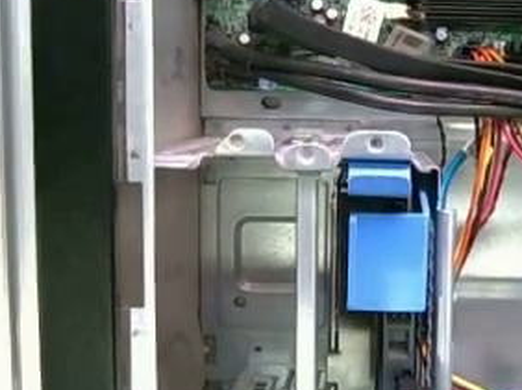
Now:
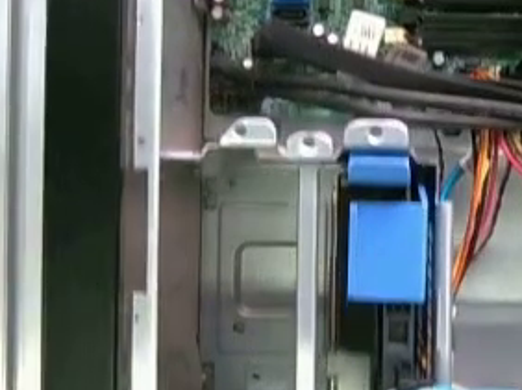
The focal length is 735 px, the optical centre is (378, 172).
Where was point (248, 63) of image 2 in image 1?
[245, 38]
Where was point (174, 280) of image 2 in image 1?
[173, 263]
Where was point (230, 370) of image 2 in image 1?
[232, 343]
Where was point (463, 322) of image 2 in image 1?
[464, 298]
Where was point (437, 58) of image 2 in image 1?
[440, 33]
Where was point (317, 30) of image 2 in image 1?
[316, 4]
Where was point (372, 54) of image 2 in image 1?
[373, 40]
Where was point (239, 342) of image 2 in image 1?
[241, 316]
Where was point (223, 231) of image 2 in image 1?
[222, 207]
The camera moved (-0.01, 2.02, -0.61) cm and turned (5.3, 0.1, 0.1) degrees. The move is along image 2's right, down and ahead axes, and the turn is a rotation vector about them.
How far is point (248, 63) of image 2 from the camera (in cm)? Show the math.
Same point in image 1: (245, 38)
Lens distortion: small
Without the rotation = (245, 38) rotated by (-5.3, -0.1, -0.1) degrees = (245, 107)
Parallax in y = 107 - 63 = 44 px
Pixels from centre = 107 - 172 = -65 px
Depth = (focal length * move down - pixels from centre * move ahead) / parallax = (735 * 2.02 - (-65) * (-0.61)) / 44 = (1484.7 - 39.65) / 44 = 1445.05 / 44 = 32.8 cm
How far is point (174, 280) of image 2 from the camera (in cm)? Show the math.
Same point in image 1: (173, 263)
Lens distortion: small
Without the rotation = (173, 263) rotated by (-5.3, -0.1, -0.1) degrees = (169, 333)
Parallax in y = 333 - 280 = 53 px
Pixels from centre = 333 - 172 = 161 px
Depth = (focal length * move down - pixels from centre * move ahead) / parallax = (735 * 2.02 - 161 * (-0.61)) / 53 = (1484.7 - (-98.21)) / 53 = 1582.91 / 53 = 29.9 cm
